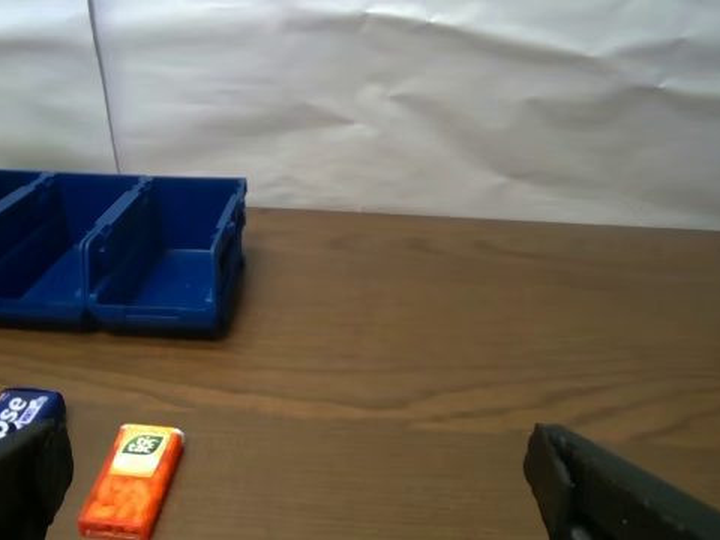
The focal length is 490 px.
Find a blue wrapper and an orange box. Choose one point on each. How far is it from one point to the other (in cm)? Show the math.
Blue wrapper: at (24, 405), depth ≈ 29.3 cm
Orange box: at (128, 494), depth ≈ 25.5 cm
Difference across the image ≈ 8.4 cm
Depth difference = 29.3 − 25.5 = 3.8 cm
Straight-line distance = √(difference across the image² + depth difference²) = √(8.4² + 3.8²) = 9.2 cm
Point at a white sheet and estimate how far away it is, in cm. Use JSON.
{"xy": [518, 110], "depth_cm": 53.2}
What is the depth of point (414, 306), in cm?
43.8
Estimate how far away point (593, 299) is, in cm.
45.5
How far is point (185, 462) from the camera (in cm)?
29.1
